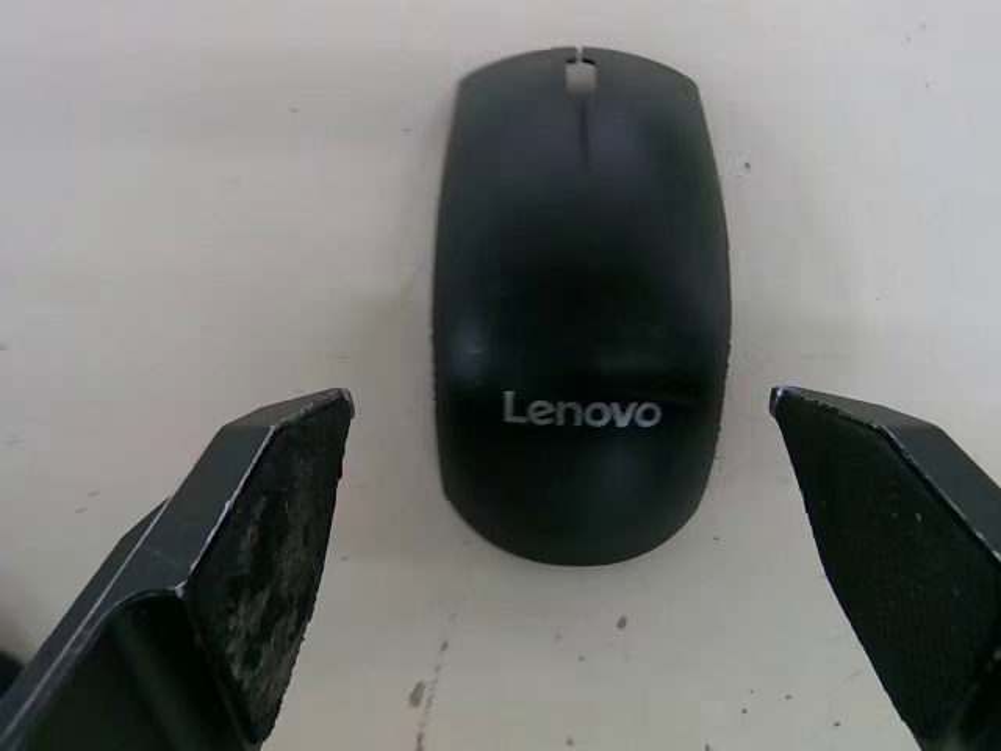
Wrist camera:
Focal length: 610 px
To pick up the glossy black mouse cover, how wide is it across? No need to be exact.
=> 56 millimetres
Work out how long the glossy black mouse cover is. No need to be exact.
=> 110 millimetres
What's the distance to the glossy black mouse cover from the camera position? No need to be exact.
=> 109 millimetres
